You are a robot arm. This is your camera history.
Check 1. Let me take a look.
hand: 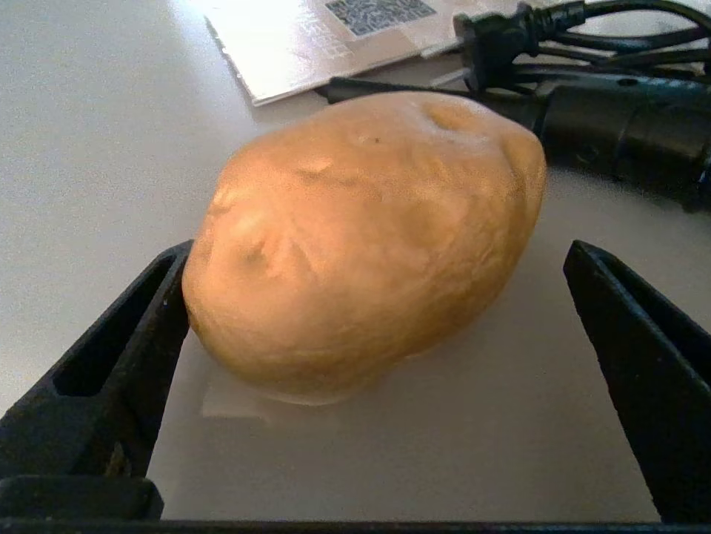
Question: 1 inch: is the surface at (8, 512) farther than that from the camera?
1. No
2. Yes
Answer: 2. Yes

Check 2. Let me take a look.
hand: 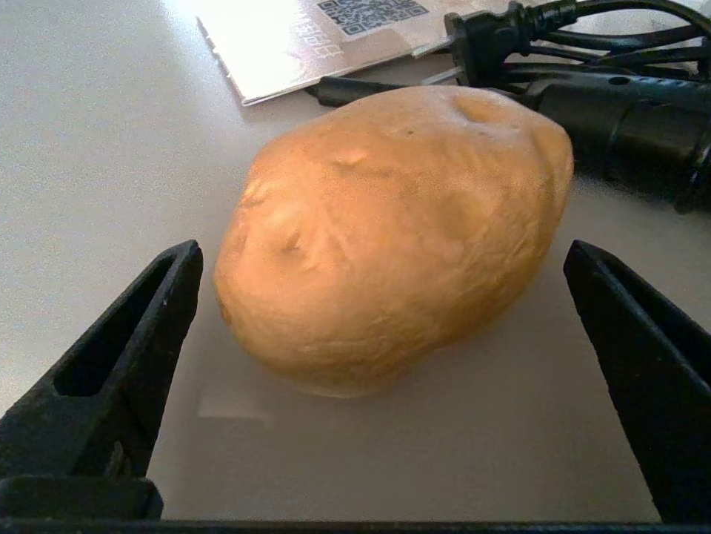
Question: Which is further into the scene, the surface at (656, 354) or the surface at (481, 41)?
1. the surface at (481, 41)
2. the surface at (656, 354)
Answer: 1. the surface at (481, 41)

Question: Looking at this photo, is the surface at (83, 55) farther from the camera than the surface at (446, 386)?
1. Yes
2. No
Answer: 1. Yes

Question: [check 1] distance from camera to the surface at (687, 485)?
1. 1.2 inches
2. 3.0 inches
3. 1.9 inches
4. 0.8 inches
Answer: 2. 3.0 inches

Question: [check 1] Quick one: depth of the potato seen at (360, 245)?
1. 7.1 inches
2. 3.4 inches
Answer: 2. 3.4 inches

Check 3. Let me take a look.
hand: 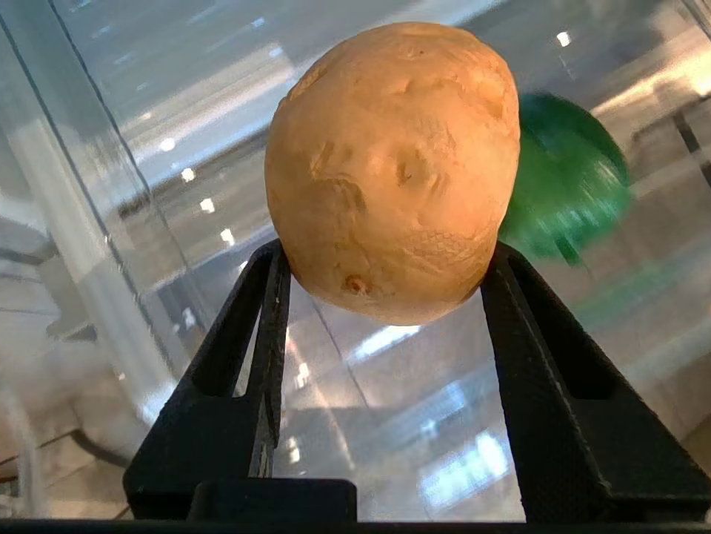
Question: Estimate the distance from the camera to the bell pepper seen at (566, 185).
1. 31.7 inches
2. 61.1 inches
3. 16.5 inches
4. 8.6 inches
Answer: 4. 8.6 inches

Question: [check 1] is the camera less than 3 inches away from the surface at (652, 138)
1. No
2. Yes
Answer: 1. No

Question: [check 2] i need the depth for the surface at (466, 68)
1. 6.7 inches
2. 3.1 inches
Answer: 1. 6.7 inches

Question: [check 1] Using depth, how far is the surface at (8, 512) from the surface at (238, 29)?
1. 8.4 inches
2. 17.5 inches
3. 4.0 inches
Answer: 1. 8.4 inches

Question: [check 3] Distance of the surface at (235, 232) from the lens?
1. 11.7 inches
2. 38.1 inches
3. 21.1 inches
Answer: 1. 11.7 inches

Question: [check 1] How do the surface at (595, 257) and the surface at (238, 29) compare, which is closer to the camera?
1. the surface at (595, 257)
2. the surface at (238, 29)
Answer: 1. the surface at (595, 257)

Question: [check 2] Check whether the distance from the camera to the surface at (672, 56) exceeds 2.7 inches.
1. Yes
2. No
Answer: 1. Yes

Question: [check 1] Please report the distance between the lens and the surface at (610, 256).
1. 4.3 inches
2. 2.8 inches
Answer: 1. 4.3 inches

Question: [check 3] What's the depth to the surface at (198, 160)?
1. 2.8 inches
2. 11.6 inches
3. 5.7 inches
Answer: 2. 11.6 inches

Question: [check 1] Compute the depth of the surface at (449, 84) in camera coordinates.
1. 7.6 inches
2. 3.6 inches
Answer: 1. 7.6 inches

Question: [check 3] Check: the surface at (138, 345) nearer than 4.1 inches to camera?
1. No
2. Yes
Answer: 1. No

